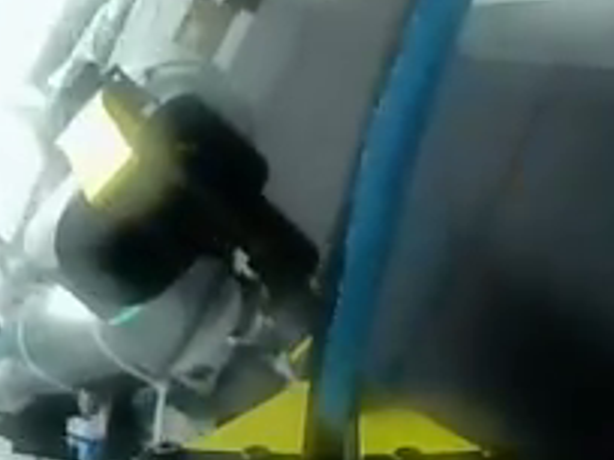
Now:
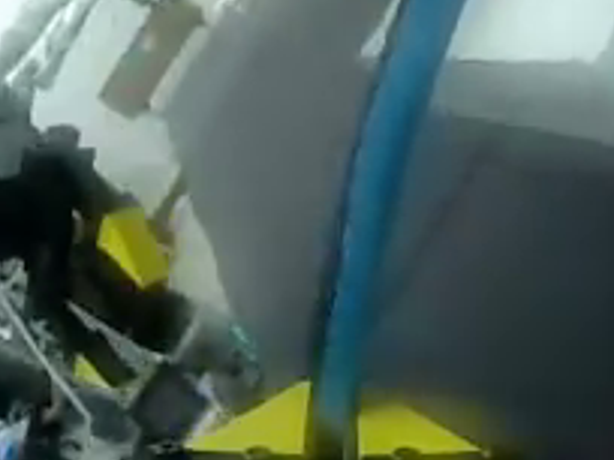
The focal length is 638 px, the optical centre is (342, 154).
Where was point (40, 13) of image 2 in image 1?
[85, 9]
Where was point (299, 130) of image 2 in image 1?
[359, 97]
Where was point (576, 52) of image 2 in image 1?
out of view
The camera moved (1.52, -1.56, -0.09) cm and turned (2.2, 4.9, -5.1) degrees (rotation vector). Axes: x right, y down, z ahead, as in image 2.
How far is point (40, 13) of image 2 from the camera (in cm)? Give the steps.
Match in image 1: (85, 9)
Lens distortion: too large to triangulate
Depth by eye ≈ 143.8 cm
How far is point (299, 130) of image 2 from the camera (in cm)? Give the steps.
Match in image 1: (359, 97)
Lens distortion: small
Corrected for the turn = (359, 97) rotated by (-2.2, -4.9, 5.1) degrees = (308, 121)
Parallax in x = 308 − 299 = 9 px, too small to triangulate
Depth by eye ≈ 104.7 cm
